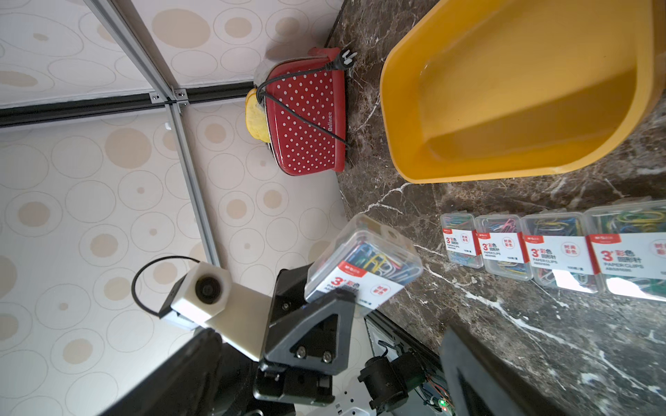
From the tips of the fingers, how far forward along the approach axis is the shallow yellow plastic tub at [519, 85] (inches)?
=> roughly 7.8 inches
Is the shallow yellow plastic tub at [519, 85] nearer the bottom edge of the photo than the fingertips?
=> no
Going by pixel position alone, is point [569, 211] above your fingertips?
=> yes
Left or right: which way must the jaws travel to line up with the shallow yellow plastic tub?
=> right
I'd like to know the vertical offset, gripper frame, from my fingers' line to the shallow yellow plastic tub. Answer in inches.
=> up 3.3 inches
